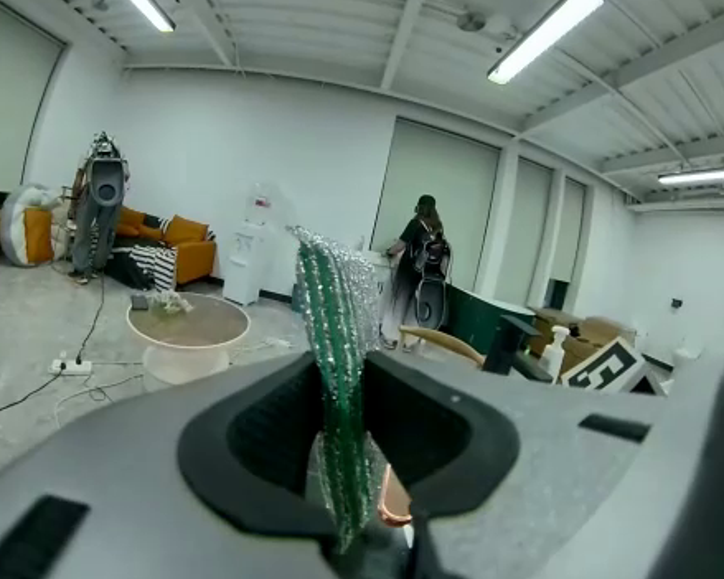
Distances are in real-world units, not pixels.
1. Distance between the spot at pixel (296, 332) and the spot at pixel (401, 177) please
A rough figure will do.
7 feet
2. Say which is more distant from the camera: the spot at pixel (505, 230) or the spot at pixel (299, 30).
the spot at pixel (505, 230)
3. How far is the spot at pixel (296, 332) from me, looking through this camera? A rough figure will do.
8 feet
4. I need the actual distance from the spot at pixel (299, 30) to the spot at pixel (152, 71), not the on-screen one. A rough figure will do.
8 feet
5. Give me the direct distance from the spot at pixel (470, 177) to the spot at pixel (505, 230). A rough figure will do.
3 feet
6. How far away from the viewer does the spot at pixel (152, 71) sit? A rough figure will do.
6 feet
